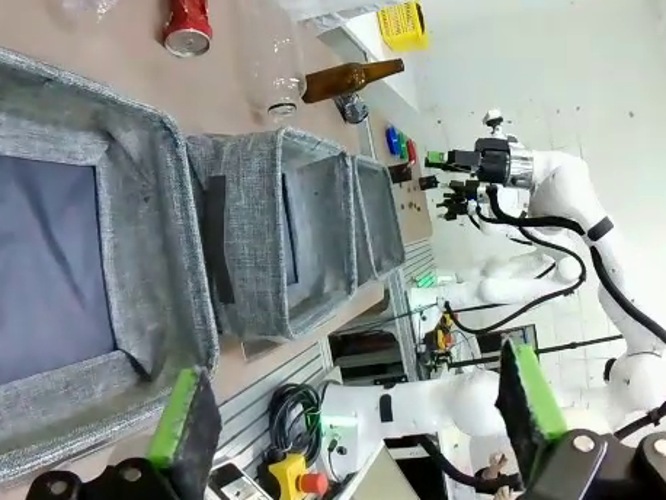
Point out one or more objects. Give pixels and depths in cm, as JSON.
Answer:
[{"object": "Bottle basket", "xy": [167, 250], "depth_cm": 42.6}, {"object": "red can", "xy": [185, 2], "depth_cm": 53.4}]

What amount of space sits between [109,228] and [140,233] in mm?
27

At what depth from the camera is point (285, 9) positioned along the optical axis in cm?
92.3

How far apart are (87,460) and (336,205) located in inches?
20.57

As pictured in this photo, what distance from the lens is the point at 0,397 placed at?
0.28 meters

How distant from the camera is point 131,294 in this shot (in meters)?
0.42

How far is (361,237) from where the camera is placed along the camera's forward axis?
0.88m

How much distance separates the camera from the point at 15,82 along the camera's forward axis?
27.0cm

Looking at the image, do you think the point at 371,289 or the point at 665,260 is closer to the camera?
the point at 371,289

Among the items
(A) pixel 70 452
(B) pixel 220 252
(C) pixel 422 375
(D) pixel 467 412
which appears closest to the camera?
(A) pixel 70 452

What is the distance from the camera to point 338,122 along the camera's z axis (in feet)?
3.69

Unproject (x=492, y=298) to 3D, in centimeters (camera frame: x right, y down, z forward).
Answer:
(68.2, 21.2, 218.9)

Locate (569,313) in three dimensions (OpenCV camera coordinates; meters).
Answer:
(1.601, 0.440, 3.324)

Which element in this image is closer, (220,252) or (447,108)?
(220,252)

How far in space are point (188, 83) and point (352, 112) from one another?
2.039 feet

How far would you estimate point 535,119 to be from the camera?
3.40 m

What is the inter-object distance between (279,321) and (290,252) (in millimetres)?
256

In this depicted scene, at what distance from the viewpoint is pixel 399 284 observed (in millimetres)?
2184
